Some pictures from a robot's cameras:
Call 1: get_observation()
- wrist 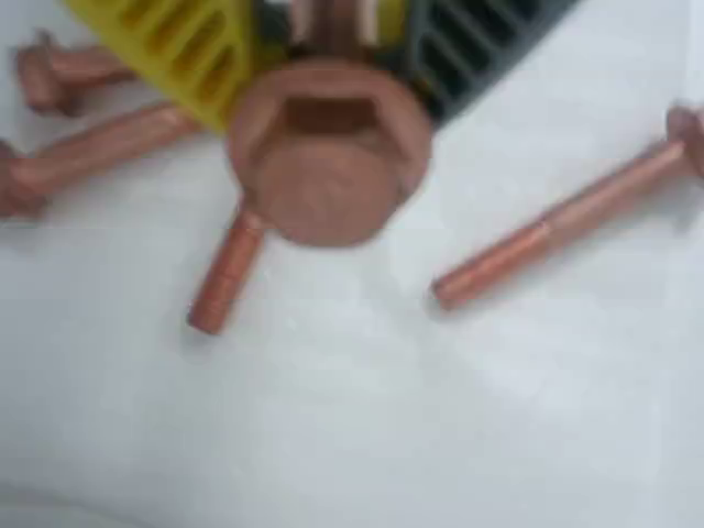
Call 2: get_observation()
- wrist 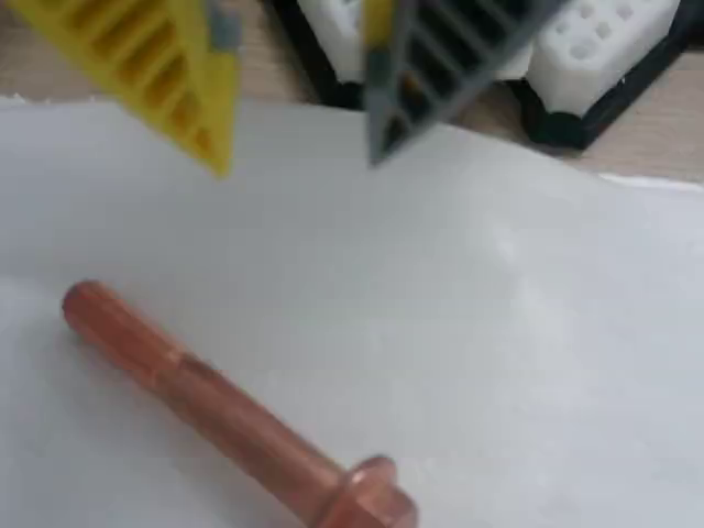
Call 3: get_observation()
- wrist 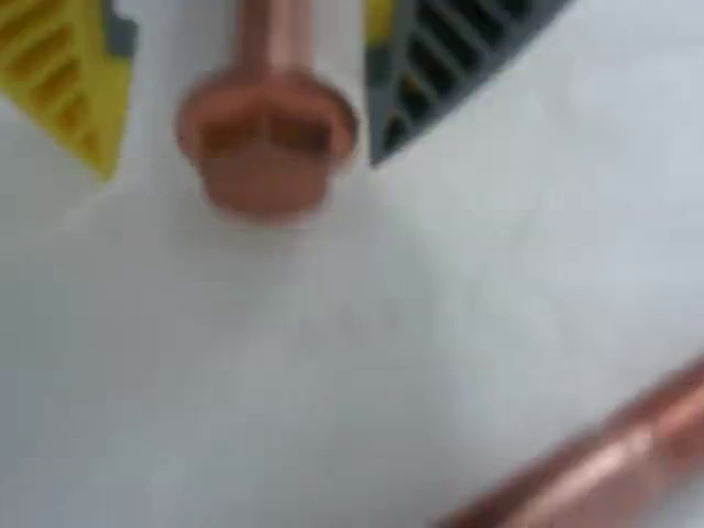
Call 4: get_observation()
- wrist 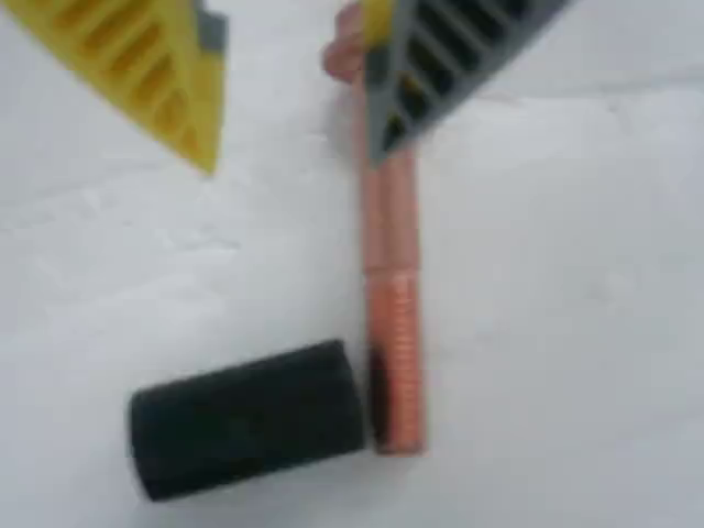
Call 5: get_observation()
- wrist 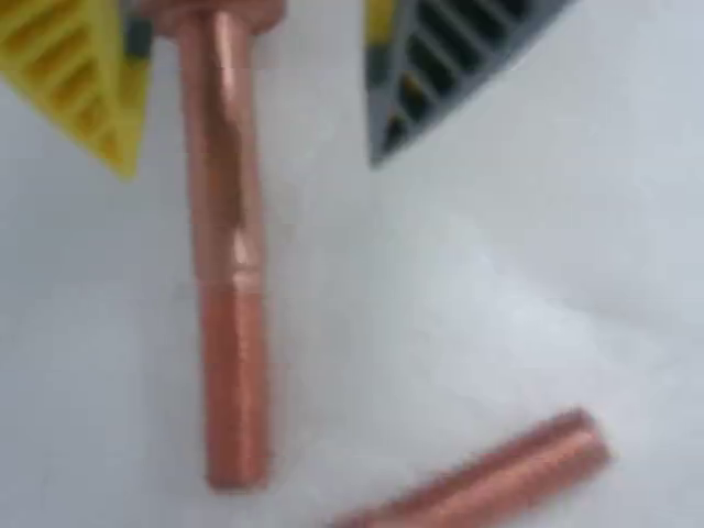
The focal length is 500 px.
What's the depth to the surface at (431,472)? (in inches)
approx. 6.6 inches
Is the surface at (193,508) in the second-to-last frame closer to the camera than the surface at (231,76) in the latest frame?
no
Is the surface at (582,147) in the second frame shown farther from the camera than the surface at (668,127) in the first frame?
no
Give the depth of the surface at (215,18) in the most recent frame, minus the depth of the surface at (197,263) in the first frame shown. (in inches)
-4.2 inches
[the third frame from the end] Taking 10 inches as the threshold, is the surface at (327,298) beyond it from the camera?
no
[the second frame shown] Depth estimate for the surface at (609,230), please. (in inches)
approx. 5.2 inches
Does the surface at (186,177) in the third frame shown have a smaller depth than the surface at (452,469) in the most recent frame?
yes
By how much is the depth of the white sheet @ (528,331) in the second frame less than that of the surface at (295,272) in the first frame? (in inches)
4.7 inches
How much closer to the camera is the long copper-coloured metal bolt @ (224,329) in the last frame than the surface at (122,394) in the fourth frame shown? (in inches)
1.2 inches
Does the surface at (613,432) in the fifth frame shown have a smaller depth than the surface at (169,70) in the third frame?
no
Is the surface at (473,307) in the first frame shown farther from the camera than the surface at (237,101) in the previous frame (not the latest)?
yes
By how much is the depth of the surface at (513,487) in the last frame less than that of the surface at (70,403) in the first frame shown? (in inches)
3.5 inches
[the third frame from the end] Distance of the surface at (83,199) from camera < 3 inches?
no
